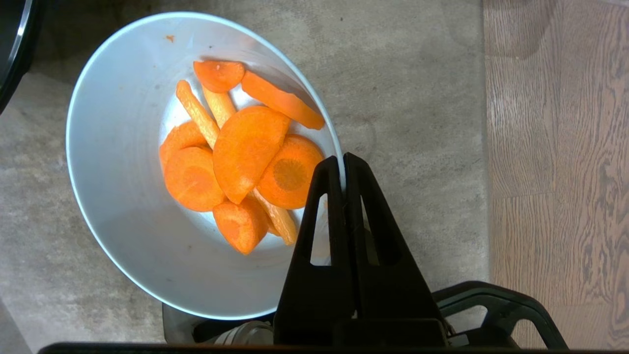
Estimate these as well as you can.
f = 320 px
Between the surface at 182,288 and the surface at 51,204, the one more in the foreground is the surface at 182,288.
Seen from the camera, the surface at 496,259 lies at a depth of 30.0 inches.
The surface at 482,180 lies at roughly 27.9 inches from the camera.
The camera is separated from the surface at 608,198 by 26.9 inches.
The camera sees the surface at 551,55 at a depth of 24.0 inches.
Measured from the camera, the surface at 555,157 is 26.2 inches away.
